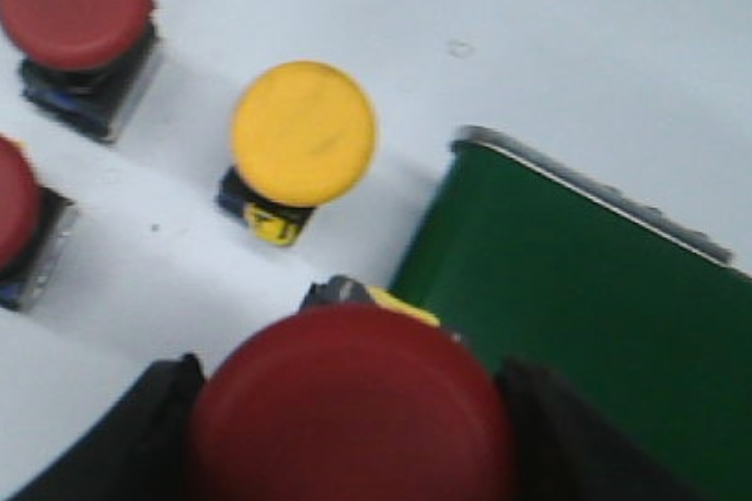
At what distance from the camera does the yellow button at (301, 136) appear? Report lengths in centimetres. 23.2 centimetres.
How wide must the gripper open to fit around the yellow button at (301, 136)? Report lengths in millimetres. 36 millimetres.
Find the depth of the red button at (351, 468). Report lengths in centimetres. 10.4 centimetres.
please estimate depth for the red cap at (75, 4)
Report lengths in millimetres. 228 millimetres.
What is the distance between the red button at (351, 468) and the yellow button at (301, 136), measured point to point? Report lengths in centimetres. 13.8 centimetres.
